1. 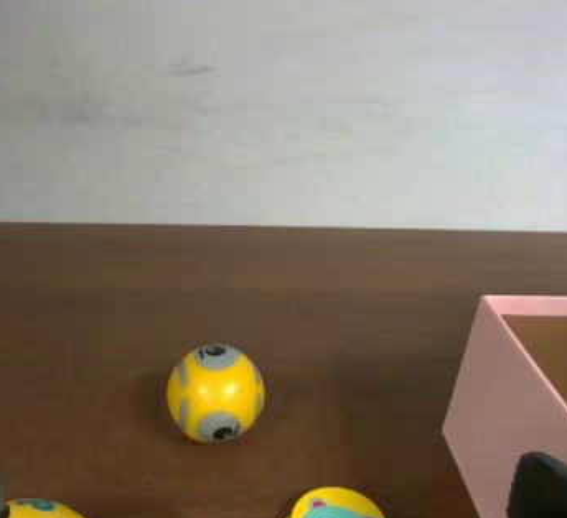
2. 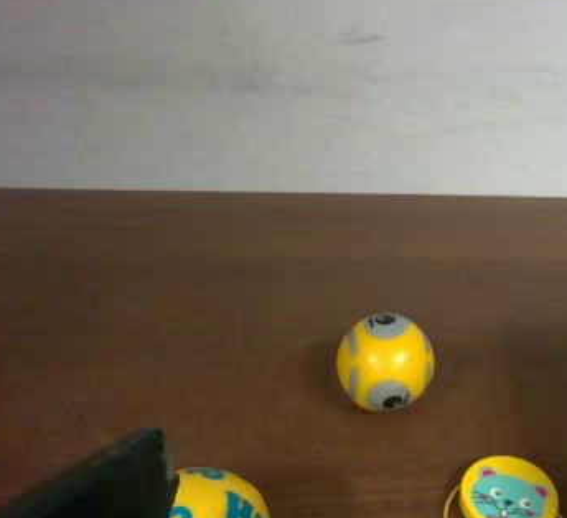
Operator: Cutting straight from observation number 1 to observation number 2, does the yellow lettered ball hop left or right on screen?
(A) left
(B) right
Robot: (B)
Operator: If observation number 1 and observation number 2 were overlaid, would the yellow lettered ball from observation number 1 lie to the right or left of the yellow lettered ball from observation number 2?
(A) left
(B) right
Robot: (A)
